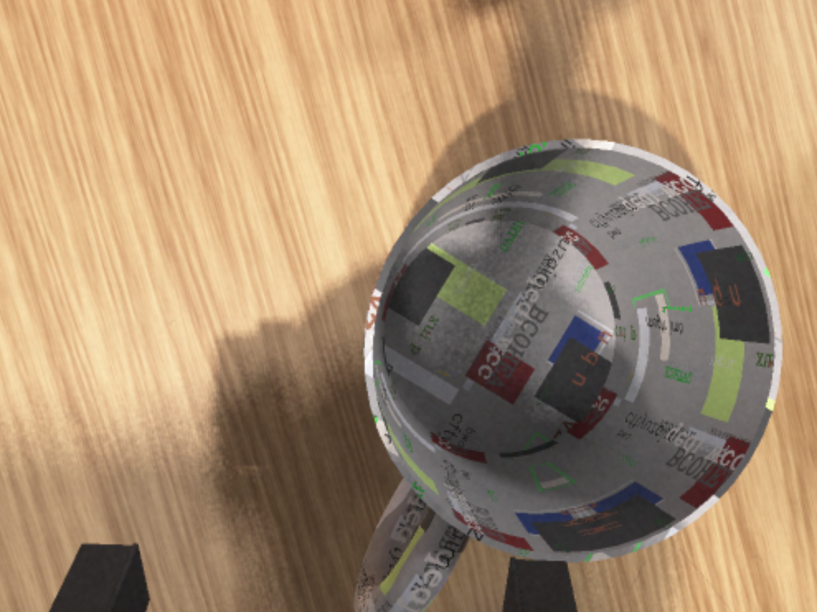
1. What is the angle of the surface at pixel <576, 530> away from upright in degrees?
Roughly 1°
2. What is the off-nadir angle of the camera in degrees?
Roughly 5°
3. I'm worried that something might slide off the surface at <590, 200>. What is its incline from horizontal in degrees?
Roughly 85°
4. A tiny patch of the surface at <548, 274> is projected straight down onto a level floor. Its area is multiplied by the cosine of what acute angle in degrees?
Roughly 0°
